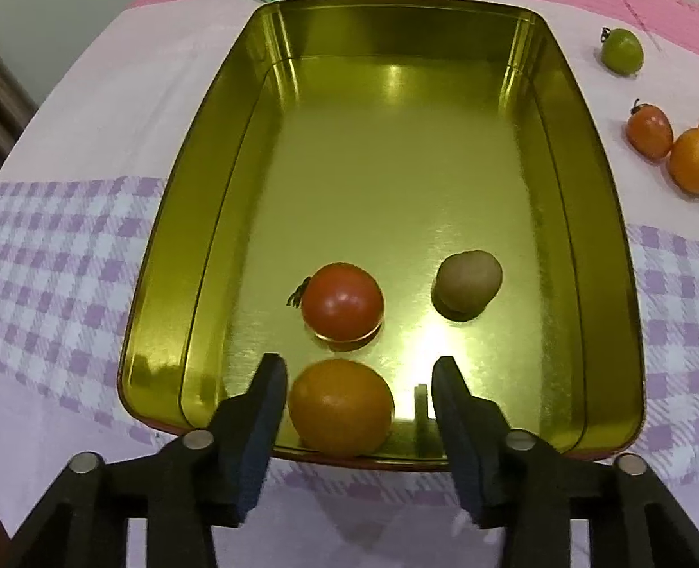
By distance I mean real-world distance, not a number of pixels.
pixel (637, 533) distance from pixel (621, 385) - 0.076m
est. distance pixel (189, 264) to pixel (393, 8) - 0.182m
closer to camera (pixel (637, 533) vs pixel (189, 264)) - pixel (637, 533)
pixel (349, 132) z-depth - 0.200m
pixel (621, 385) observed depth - 0.109m
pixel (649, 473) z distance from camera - 0.059m
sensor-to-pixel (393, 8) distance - 0.189m
